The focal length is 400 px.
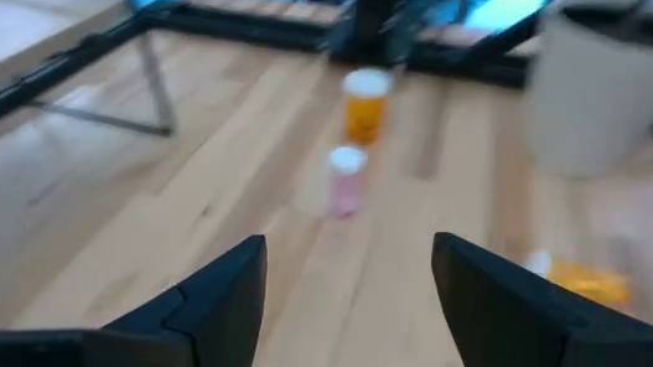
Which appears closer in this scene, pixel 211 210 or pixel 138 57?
pixel 211 210

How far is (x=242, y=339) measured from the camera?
0.08 m

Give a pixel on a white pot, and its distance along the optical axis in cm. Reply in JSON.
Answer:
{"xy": [606, 79], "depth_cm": 33.2}

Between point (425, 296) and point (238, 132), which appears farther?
point (238, 132)

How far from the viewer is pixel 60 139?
426 mm

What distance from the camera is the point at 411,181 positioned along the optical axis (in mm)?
396

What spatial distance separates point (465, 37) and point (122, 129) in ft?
1.64

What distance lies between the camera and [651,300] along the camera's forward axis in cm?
30.8

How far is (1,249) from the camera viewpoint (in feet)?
1.05

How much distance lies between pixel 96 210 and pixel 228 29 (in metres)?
0.37

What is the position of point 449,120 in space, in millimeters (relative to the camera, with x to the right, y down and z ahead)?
(143, -73, 475)

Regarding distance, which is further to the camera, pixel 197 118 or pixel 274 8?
pixel 274 8

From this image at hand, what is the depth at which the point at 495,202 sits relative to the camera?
14.90 inches

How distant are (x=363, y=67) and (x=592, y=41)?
0.29 metres

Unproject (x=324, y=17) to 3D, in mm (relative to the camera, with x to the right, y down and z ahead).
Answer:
(-5, -274, 664)

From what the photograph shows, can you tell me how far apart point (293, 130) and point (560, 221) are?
27.8 cm

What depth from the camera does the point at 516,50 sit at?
1.863ft

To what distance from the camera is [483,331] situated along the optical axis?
0.08 meters
